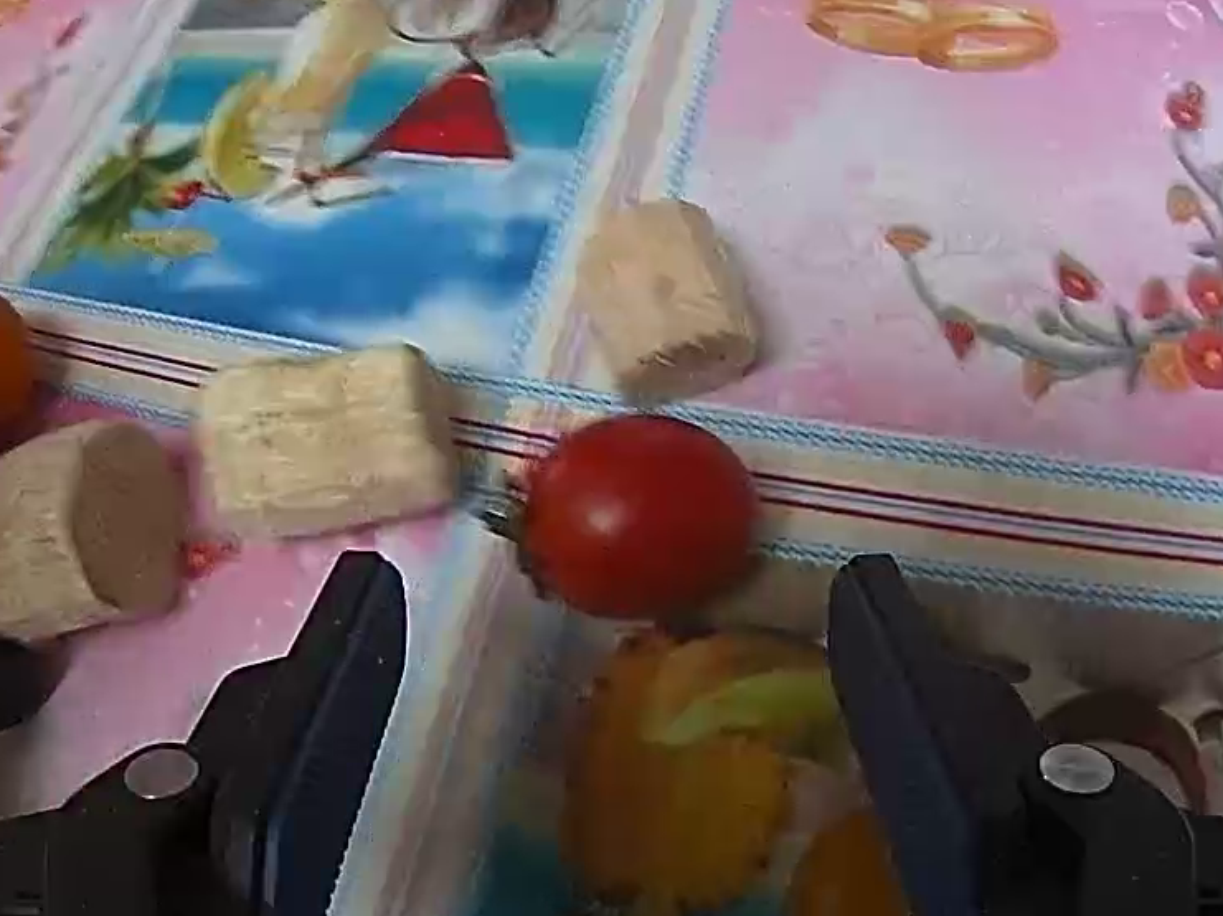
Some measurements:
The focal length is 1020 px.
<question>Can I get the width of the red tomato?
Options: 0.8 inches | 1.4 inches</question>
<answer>1.4 inches</answer>
